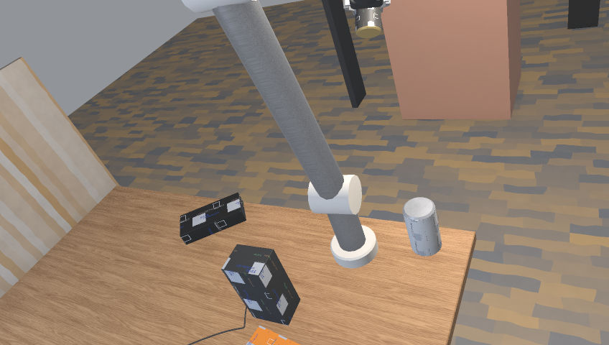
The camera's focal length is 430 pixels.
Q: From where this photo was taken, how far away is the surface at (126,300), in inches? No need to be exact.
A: The depth is 45 inches.
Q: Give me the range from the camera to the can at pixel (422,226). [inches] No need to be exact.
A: It's about 35 inches away.
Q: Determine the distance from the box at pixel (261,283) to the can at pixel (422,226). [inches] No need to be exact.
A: Estimated: 13 inches.
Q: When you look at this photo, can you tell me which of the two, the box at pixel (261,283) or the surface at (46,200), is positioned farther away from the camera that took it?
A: The more distant is the surface at (46,200).
